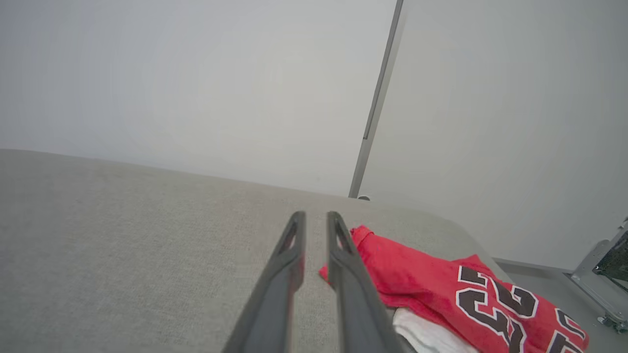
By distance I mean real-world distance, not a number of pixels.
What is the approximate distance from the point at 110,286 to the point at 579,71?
987 millimetres

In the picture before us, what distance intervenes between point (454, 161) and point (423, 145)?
0.343 feet

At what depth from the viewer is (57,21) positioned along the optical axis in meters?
0.536

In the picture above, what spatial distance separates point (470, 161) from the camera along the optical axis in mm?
670

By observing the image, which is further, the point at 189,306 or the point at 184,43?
the point at 184,43

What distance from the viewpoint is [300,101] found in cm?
60.9

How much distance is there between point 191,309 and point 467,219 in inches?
31.36

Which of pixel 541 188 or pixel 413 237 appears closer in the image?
pixel 413 237

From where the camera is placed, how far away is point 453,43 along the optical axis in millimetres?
550

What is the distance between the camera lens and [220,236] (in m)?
0.313

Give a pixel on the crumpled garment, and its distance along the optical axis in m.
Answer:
(417, 274), 0.254 m

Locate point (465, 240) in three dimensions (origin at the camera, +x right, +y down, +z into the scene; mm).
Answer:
(271, 113, 424)

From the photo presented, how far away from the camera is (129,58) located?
572mm

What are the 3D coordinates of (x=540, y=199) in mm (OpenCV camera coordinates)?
(693, 66, 711)

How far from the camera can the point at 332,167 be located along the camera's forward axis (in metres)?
0.682

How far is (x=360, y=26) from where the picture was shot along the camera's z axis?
21.15 inches

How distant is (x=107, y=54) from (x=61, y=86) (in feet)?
0.522
